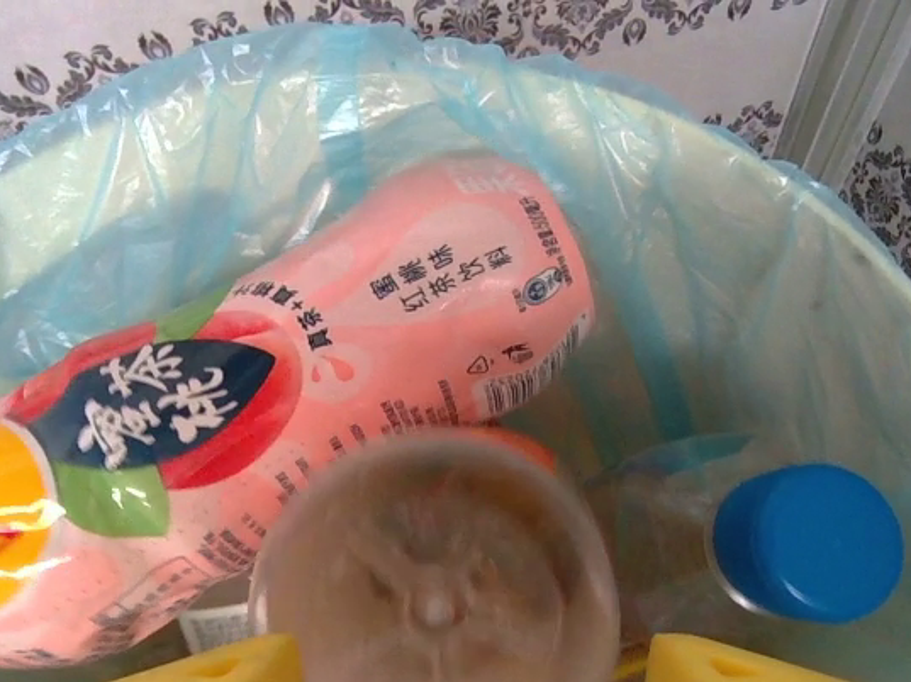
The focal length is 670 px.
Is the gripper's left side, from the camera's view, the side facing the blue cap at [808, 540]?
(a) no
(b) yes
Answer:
(a)
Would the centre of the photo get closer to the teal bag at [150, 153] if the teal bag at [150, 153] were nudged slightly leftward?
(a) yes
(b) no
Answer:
(b)
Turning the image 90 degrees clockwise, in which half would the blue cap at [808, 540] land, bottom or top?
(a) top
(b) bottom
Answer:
(b)
